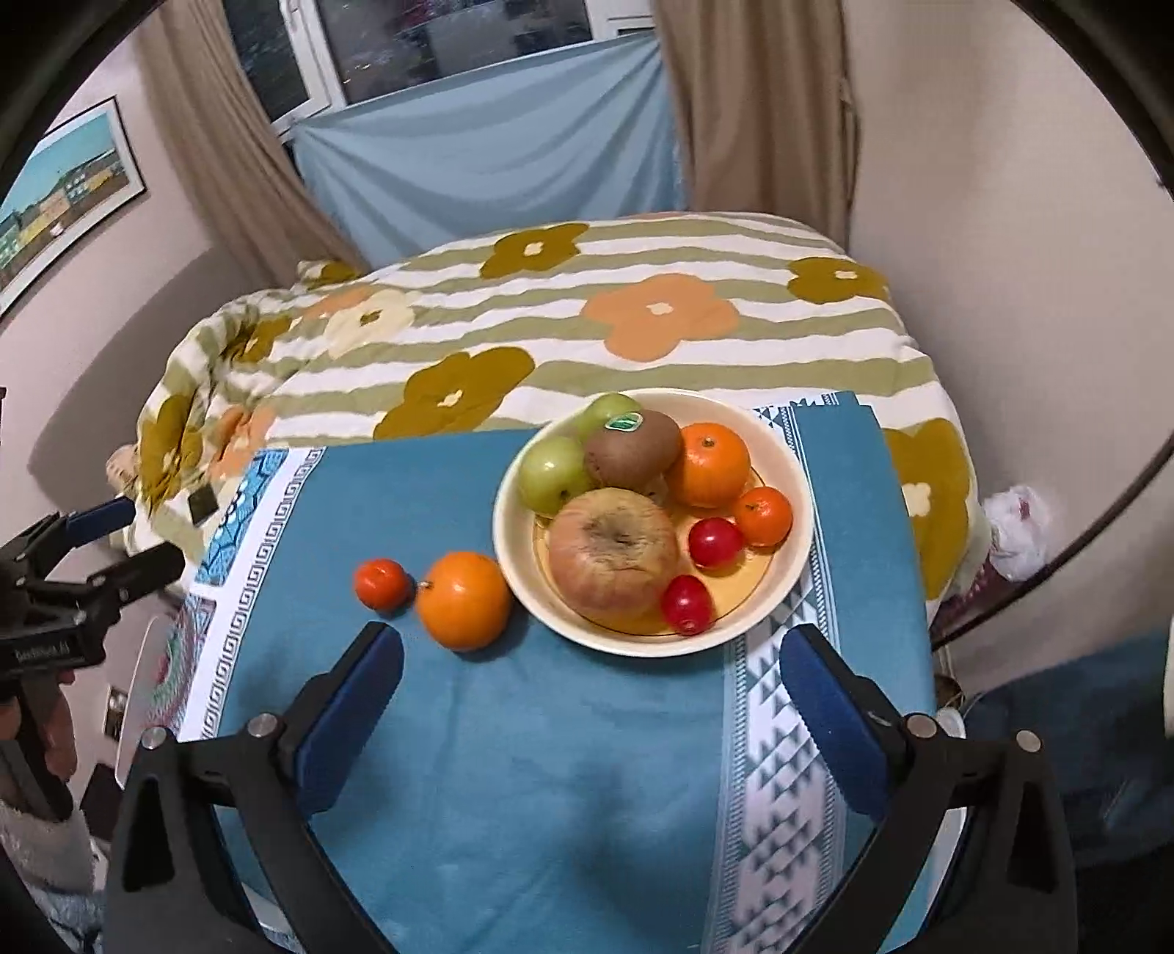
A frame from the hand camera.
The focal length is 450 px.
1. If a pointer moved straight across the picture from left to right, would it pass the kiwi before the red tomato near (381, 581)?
no
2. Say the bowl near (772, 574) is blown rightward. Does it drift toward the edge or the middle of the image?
the edge
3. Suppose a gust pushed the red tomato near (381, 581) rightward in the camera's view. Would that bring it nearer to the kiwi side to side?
yes
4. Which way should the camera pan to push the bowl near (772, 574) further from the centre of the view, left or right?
left
